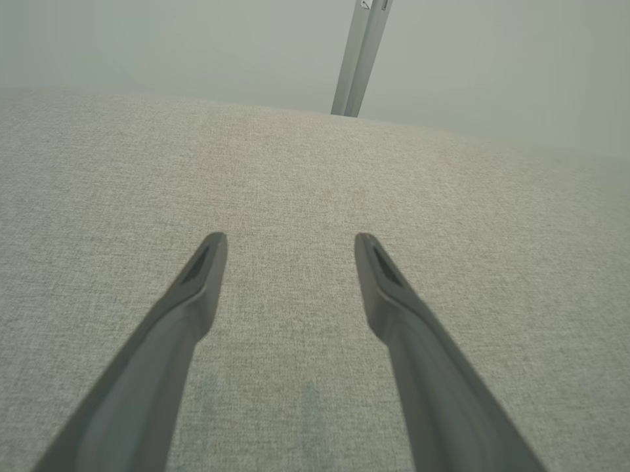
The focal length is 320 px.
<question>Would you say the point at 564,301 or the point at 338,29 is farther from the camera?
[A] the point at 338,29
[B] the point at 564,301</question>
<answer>[A]</answer>
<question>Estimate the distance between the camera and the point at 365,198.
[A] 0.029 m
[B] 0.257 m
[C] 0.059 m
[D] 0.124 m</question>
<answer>[B]</answer>
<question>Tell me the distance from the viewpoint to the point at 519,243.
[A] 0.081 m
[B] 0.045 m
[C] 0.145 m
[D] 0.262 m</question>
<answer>[D]</answer>
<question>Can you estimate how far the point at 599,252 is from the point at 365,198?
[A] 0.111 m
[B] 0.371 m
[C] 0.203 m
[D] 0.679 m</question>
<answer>[C]</answer>
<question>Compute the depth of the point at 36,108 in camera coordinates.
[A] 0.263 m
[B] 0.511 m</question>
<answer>[A]</answer>
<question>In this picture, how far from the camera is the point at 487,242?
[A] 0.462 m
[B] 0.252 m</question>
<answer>[B]</answer>
